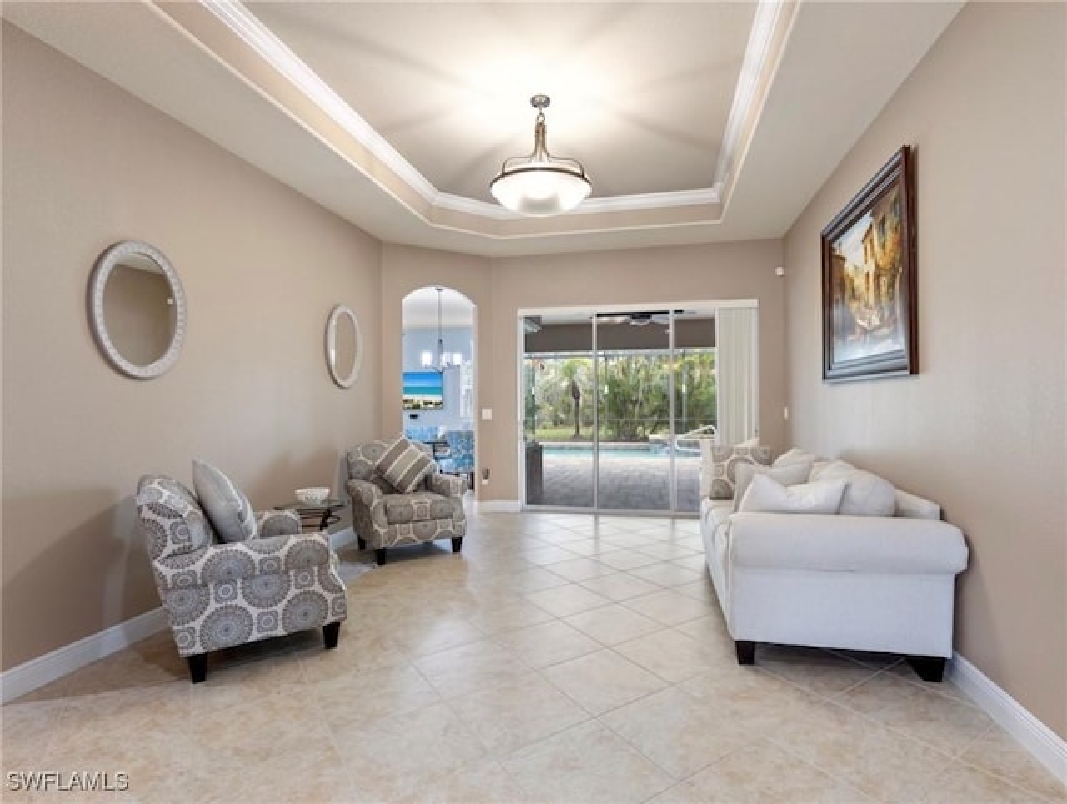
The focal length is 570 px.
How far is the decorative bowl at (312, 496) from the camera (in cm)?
397.3
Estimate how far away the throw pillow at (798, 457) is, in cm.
389.3
